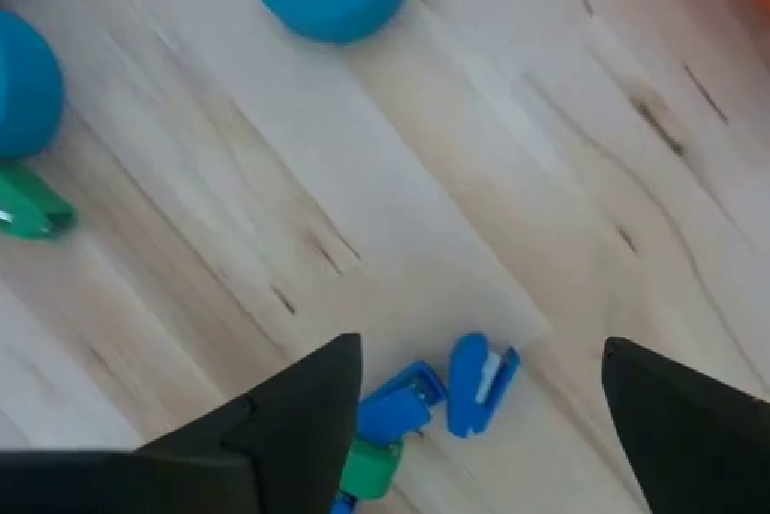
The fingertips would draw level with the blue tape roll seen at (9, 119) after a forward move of 9.4 cm.
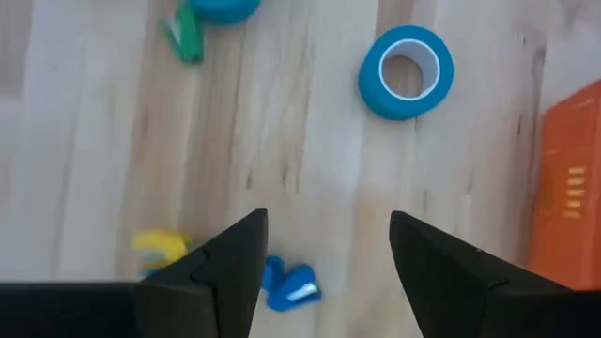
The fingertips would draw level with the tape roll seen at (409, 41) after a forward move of 13.0 cm.
